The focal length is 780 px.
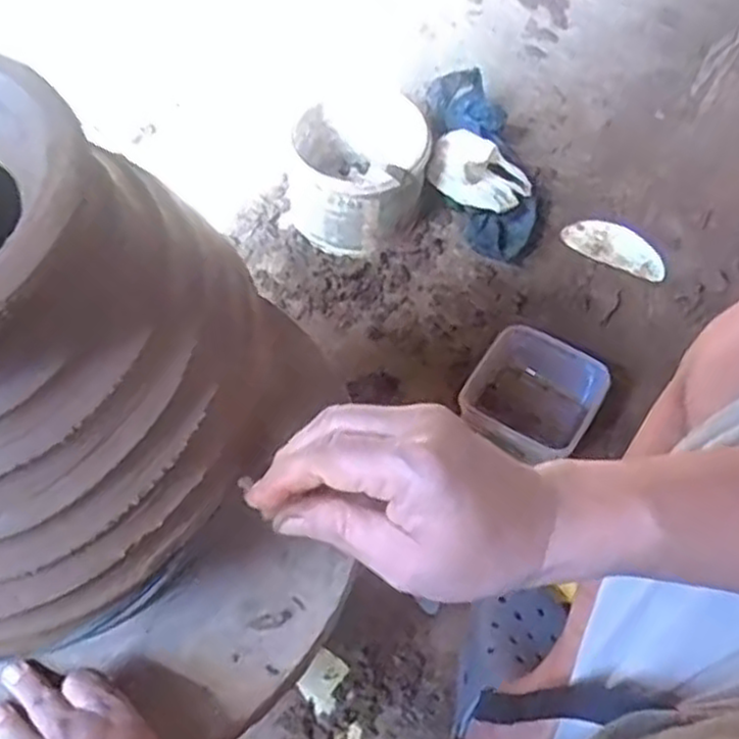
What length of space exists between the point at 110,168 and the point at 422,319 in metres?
0.637

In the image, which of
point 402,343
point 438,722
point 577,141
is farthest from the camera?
point 577,141

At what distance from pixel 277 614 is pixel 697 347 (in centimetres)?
36.5

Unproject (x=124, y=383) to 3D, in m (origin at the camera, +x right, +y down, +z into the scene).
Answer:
(-0.109, 0.006, 0.345)

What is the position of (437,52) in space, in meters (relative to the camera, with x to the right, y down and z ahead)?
(0.110, -0.512, 1.260)

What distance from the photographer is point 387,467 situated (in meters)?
0.329

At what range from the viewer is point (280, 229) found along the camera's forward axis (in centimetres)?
102.1

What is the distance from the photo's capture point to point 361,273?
3.236 ft

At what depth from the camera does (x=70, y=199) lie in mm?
300

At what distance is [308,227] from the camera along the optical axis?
1.003m

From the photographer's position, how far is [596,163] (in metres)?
1.092

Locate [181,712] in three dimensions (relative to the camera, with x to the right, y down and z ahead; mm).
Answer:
(-121, 221, 502)

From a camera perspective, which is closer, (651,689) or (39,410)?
(39,410)

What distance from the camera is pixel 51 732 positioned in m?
0.441

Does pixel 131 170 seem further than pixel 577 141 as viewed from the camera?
No

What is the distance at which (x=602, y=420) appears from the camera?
0.934 metres

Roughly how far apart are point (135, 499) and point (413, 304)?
664mm

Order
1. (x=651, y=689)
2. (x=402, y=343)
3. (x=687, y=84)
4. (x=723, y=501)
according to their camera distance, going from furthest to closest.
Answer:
(x=687, y=84) > (x=402, y=343) > (x=651, y=689) > (x=723, y=501)

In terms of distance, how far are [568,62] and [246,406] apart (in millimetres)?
1020

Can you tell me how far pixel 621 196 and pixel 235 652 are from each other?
81.0 cm

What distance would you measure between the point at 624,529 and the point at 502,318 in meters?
0.630

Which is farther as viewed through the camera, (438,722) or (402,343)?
(402,343)

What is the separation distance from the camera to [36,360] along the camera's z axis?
1.070ft
